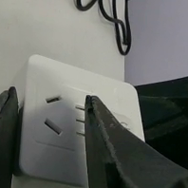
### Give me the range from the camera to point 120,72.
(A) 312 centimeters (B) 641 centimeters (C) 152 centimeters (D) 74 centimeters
D

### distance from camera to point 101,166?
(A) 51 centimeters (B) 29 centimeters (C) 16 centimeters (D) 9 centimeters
D

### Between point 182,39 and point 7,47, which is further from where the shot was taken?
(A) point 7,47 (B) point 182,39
B

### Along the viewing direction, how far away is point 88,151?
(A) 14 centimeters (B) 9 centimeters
A

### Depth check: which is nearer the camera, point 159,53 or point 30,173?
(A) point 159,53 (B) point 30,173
B

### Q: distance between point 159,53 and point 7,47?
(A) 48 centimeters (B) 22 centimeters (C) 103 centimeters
A

